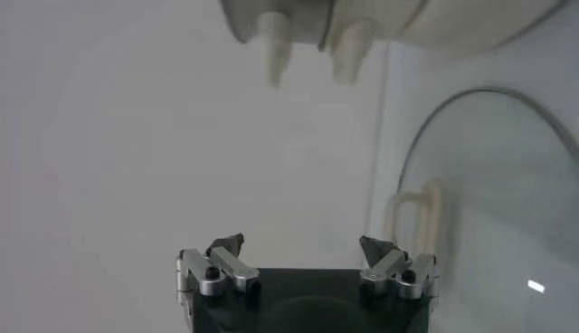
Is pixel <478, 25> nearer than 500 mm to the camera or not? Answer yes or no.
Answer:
Yes
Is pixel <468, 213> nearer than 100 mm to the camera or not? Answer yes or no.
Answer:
No
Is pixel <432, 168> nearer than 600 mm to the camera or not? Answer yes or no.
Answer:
Yes
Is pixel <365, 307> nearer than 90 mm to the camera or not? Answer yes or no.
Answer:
No
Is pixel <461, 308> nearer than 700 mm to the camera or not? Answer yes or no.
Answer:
Yes
